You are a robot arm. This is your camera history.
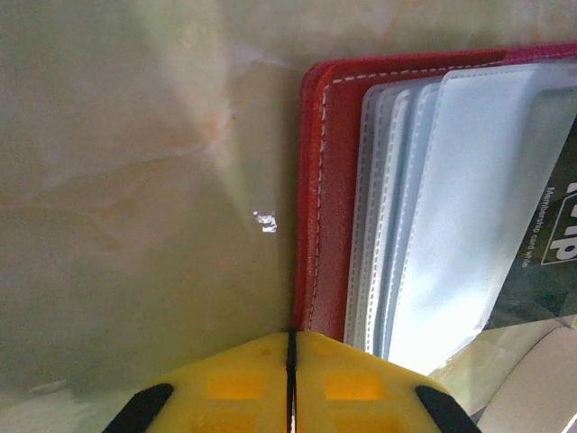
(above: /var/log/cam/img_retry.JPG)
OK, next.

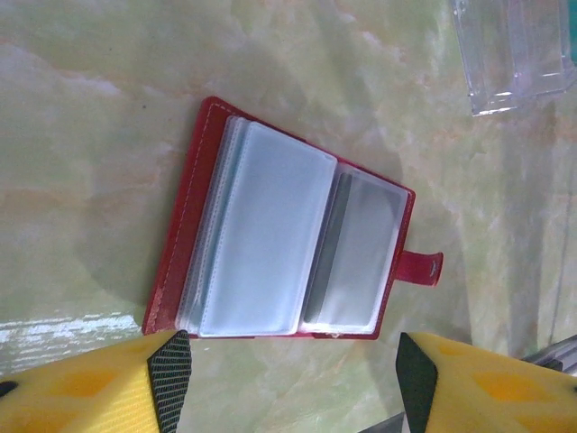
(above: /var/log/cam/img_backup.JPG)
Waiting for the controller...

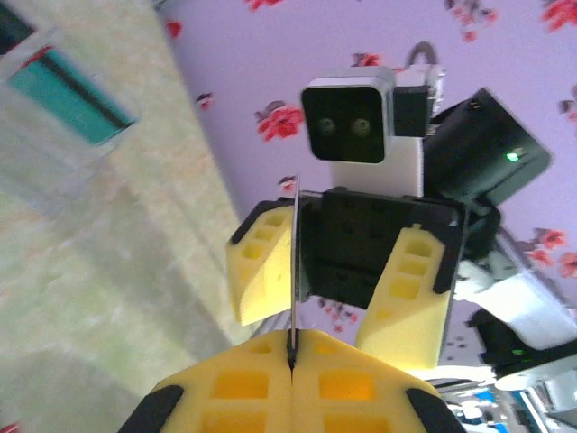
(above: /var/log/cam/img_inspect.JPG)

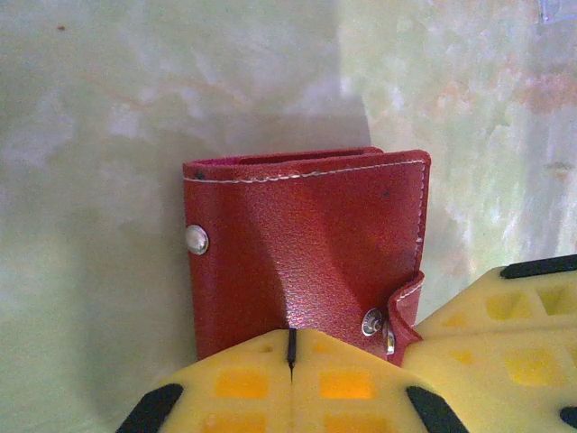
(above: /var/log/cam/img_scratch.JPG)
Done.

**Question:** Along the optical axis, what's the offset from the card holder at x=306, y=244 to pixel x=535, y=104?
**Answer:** 12.8 cm

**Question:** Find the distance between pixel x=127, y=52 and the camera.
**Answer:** 6.9 cm

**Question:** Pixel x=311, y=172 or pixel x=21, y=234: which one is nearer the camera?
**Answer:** pixel x=21, y=234

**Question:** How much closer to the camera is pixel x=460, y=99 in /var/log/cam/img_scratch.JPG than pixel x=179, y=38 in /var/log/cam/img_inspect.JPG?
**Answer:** 64.9 cm

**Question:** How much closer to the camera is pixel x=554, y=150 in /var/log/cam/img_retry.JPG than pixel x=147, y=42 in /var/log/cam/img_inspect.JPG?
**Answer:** 53.7 cm

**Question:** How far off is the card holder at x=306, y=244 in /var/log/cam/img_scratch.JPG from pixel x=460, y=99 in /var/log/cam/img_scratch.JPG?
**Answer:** 11.4 cm

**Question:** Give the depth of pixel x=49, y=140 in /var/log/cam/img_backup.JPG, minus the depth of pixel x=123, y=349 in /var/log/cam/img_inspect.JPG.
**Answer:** -24.6 cm

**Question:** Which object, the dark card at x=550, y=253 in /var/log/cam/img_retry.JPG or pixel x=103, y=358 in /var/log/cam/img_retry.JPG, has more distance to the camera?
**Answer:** the dark card at x=550, y=253 in /var/log/cam/img_retry.JPG

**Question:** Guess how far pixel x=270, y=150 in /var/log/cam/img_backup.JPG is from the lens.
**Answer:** 15.9 cm

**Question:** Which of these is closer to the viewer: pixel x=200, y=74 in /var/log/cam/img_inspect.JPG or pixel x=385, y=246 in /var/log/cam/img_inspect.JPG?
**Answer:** pixel x=385, y=246 in /var/log/cam/img_inspect.JPG

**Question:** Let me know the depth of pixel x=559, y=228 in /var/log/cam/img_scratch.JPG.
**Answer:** 31.6 cm

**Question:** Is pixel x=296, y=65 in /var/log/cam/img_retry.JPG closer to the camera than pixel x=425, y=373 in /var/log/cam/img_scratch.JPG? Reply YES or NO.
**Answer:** YES

